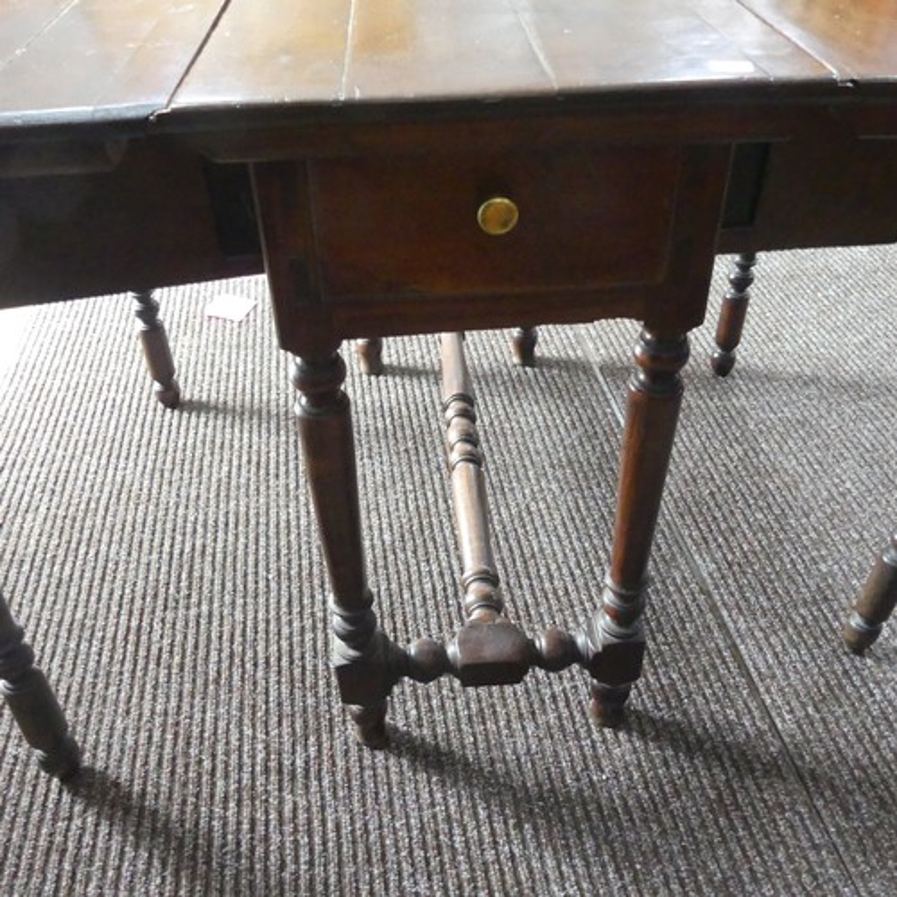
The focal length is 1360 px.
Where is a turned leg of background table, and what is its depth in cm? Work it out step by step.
Position in the image: (343, 544)
Endpoints: (314, 361), (372, 745)
Apparent size = sqrt((372 - 314)^2 + (745 - 361)^2) = 388 px
True size ≈ 47.6 cm
Depth = focal length * true size / apparent size = 1360 * 47.6 / 388 = 166.8 cm
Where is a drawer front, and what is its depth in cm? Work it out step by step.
Position in the image: (458, 248)
Endpoints: (314, 230), (670, 212)
Apparent size = sqrt((670 - 314)^2 + (230 - 212)^2) = 356 px
True size ≈ 36.8 cm
Depth = focal length * true size / apparent size = 1360 * 36.8 / 356 = 140.6 cm
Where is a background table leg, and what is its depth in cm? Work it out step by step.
Position in the image: (637, 521)
Endpoints: (605, 722), (662, 338)
Apparent size = sqrt((662 - 605)^2 + (722 - 338)^2) = 388 px
True size ≈ 48.0 cm
Depth = focal length * true size / apparent size = 1360 * 48.0 / 388 = 168.2 cm
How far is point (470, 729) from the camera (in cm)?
194.2
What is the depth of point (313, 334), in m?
1.468
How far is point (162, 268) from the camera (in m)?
1.489
